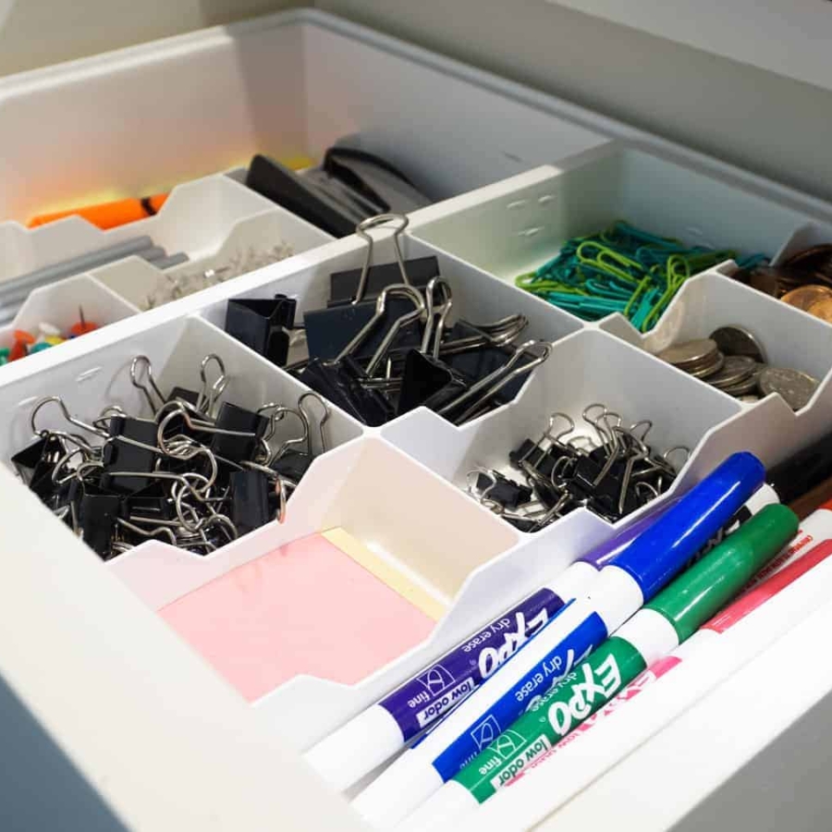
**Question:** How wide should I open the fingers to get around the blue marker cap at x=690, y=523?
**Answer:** 1.3 cm

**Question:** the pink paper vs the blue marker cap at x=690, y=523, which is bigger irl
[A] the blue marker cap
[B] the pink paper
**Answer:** B

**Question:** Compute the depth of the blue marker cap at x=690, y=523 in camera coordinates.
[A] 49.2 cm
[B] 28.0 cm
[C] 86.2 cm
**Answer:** A

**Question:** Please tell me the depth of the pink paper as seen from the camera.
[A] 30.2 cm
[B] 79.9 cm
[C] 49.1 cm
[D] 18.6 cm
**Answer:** C

